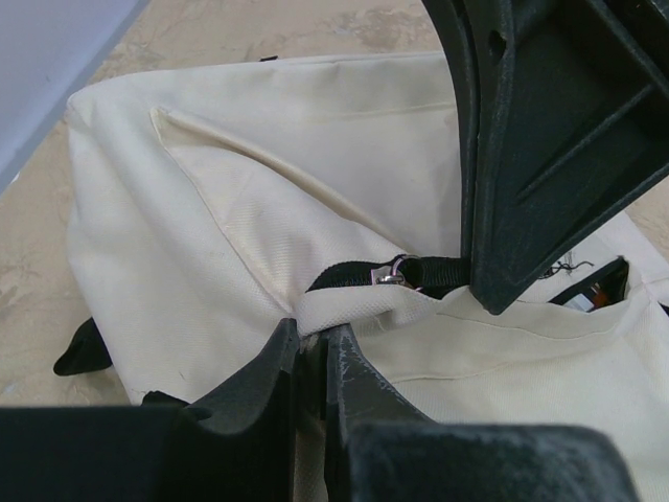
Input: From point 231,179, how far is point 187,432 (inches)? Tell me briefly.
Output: Around 6.5 inches.
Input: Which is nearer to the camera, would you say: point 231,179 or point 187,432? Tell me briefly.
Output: Point 187,432, by the look of it.
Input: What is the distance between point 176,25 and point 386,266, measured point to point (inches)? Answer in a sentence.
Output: It's about 20.2 inches.
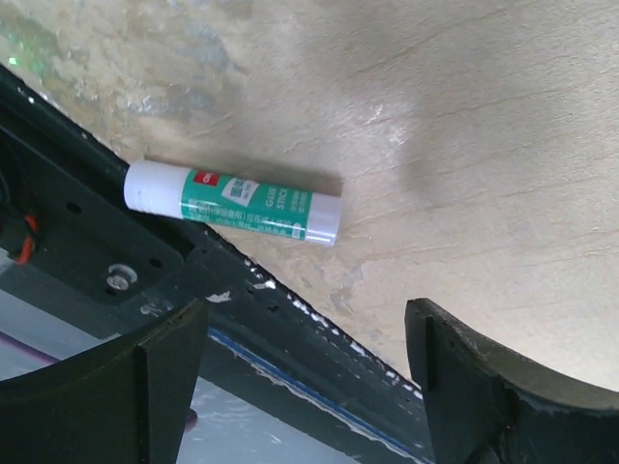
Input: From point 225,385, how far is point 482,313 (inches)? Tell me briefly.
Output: Around 7.1 inches.
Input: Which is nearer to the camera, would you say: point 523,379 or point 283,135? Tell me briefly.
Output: Point 523,379, by the look of it.
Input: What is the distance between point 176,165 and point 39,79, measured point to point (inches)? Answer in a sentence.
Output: It's about 2.1 inches.
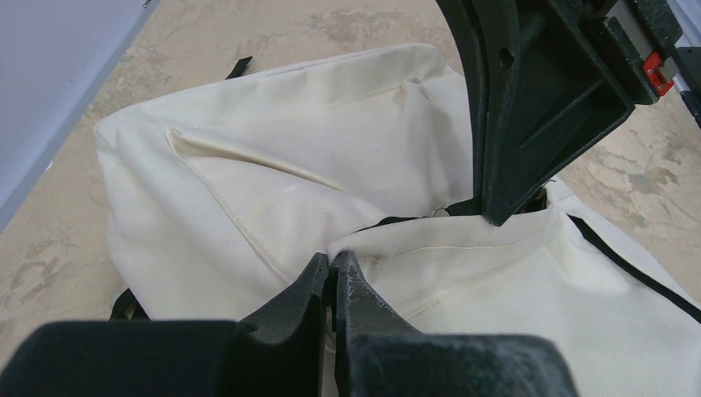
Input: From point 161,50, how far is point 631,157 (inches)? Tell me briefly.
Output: Around 23.2 inches.
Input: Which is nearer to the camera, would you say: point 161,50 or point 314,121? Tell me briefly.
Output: Point 314,121, by the look of it.
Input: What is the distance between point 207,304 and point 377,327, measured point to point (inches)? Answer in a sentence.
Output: It's about 5.7 inches.
